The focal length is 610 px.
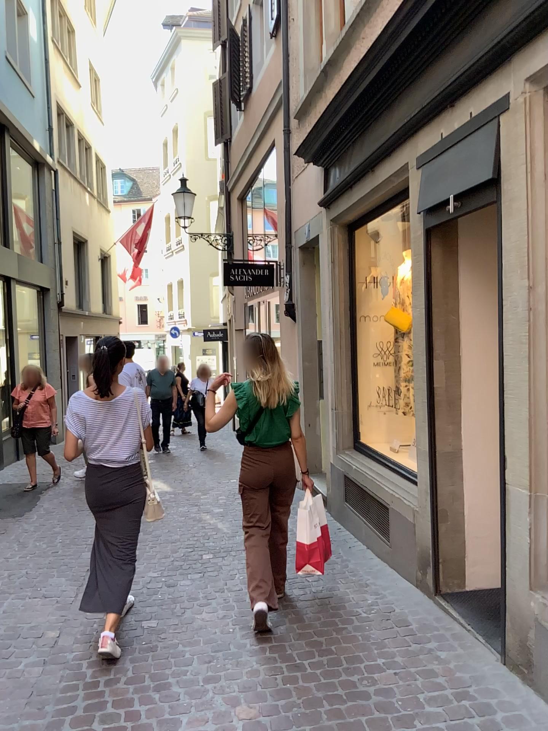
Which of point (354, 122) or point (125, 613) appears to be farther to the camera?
point (354, 122)

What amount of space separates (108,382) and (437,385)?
187 cm

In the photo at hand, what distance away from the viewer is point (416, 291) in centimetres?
358

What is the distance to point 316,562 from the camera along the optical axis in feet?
12.0

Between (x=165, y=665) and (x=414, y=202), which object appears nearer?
(x=165, y=665)

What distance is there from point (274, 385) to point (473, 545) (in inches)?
59.0

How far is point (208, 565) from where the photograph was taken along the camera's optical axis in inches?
171

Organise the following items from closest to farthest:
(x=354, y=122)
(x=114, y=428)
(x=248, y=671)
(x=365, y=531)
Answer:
1. (x=248, y=671)
2. (x=114, y=428)
3. (x=354, y=122)
4. (x=365, y=531)

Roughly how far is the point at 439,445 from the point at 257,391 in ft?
3.71

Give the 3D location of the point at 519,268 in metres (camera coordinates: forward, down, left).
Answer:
(2.51, -0.39, -1.01)

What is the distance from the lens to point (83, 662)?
3.04m

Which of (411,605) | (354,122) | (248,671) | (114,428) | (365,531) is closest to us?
(248,671)

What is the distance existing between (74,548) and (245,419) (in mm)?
2238

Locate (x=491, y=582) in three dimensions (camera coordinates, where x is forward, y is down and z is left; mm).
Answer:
(3568, 1285, -1265)

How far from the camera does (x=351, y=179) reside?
4559 mm

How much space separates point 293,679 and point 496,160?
2.48m

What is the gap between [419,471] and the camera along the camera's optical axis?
3.68 meters

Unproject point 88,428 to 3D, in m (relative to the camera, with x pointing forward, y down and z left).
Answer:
(3.21, 0.34, 0.99)

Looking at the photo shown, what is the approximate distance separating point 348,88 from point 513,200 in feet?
6.45

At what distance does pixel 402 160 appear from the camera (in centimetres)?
363

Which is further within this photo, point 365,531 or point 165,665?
point 365,531

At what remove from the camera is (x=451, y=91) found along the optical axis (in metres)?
3.00

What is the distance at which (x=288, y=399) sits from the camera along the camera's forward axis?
352cm
